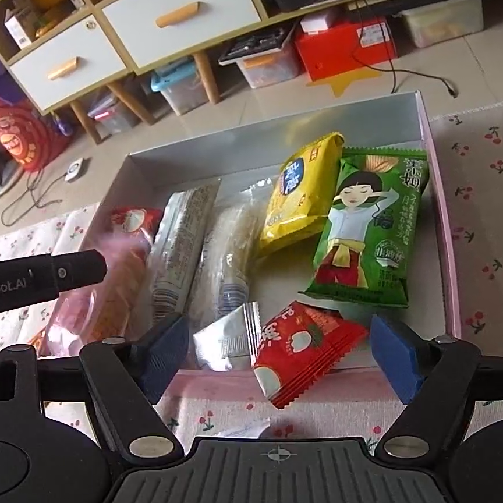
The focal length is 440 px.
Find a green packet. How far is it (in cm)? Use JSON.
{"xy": [364, 248], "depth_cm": 21.1}
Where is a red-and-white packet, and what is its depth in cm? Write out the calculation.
Position in the image: (303, 343)
Opposite edges: (258, 380), (338, 312)
Span in the image = sqrt((338 - 258)**2 + (380 - 312)**2) = 105 px
True span ~ 4.6 cm
Depth = focal length * true span / span in the image = 440 * 4.6 / 105 = 19.3 cm
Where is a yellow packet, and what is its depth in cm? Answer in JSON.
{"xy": [303, 195], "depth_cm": 26.4}
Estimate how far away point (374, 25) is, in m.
0.929
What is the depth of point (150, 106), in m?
1.249
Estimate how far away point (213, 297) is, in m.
0.254
